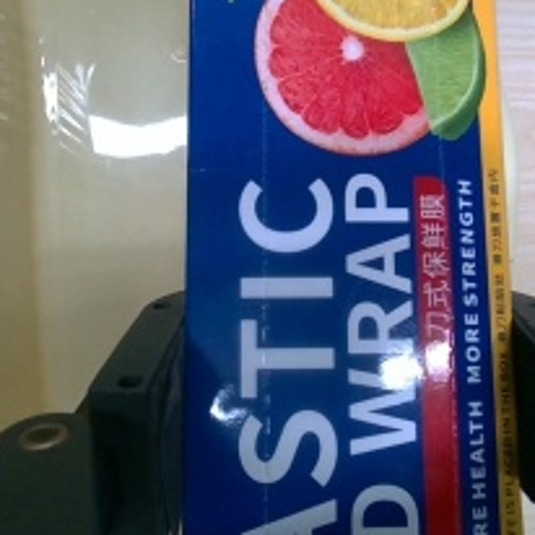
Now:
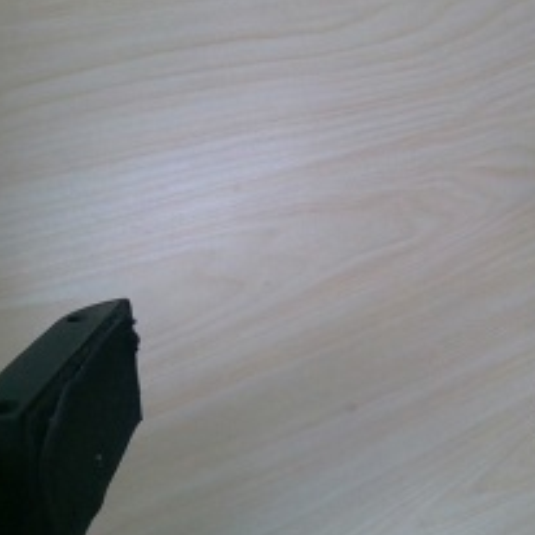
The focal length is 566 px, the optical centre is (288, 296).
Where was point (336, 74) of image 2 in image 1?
out of view
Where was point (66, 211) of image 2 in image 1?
hidden
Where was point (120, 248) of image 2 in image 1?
hidden
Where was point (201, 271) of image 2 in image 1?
[528, 131]
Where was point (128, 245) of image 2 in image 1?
hidden
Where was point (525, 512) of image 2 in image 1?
out of view
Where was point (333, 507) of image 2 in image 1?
out of view
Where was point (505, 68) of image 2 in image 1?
out of view
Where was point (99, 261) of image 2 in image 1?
hidden
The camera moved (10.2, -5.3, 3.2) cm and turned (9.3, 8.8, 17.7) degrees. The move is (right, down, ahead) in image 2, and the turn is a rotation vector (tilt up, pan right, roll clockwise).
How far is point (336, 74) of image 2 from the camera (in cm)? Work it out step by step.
Same point in image 1: out of view, so can't triangulate
Estimated depth ≈ 33.8 cm
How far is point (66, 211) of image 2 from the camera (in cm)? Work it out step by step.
Same point in image 1: hidden, so can't triangulate
Estimated depth ≈ 27.9 cm
